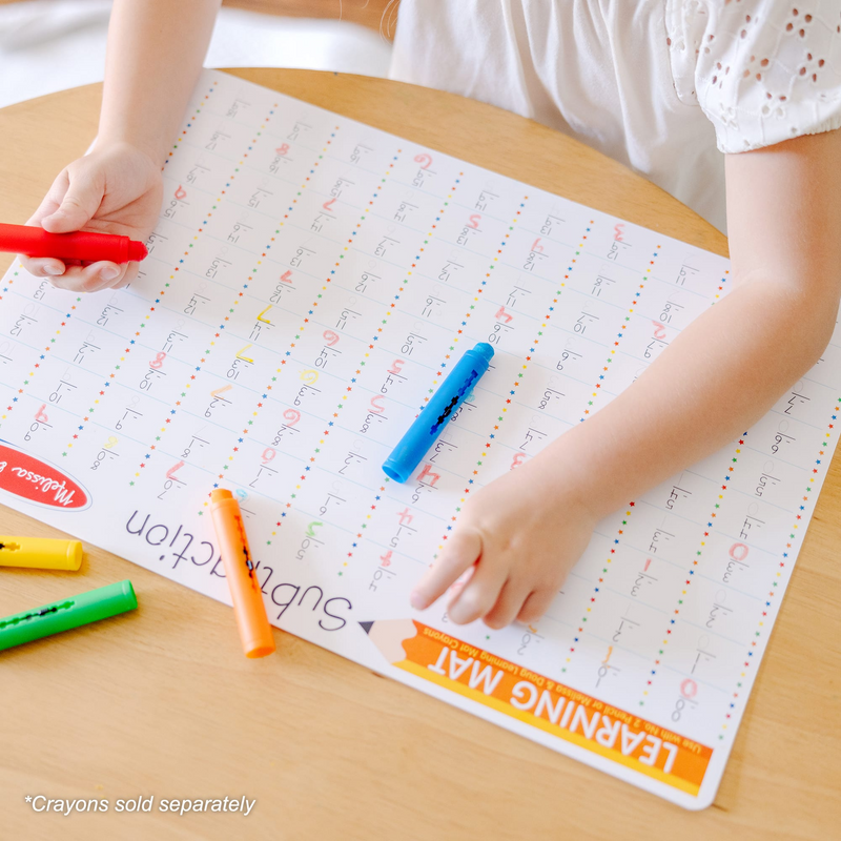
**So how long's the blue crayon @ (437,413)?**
8.0 cm

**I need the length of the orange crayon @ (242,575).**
7.7 cm

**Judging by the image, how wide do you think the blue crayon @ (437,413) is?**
1.4 cm

